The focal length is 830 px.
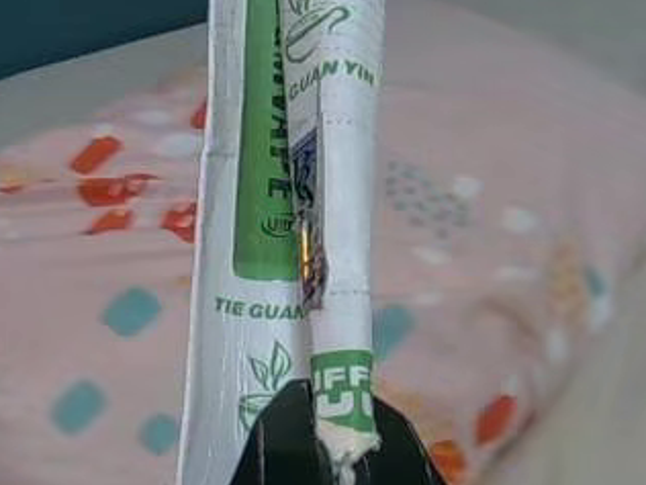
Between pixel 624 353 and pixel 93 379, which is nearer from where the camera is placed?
pixel 93 379

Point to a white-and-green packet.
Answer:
(289, 127)

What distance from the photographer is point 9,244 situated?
1.354ft

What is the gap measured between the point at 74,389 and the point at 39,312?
0.158 ft

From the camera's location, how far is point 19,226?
0.42 m

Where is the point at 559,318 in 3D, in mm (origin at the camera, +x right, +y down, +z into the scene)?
(121, 40, 437)

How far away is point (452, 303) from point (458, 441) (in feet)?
0.21

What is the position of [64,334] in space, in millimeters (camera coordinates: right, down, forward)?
(-114, 41, 360)

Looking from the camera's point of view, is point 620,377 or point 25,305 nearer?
point 25,305

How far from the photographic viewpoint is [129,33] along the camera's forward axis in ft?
3.04

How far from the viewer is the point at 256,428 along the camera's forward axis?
89 millimetres

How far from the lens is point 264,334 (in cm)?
12.3

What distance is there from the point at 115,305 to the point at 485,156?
0.24 meters

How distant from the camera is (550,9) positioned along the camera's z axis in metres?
0.94

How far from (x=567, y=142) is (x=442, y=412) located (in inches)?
9.63

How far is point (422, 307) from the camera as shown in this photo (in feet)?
1.26

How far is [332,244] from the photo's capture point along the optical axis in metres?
0.11

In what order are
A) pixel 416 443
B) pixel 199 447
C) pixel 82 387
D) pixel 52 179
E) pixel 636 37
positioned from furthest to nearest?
pixel 636 37 → pixel 52 179 → pixel 82 387 → pixel 199 447 → pixel 416 443
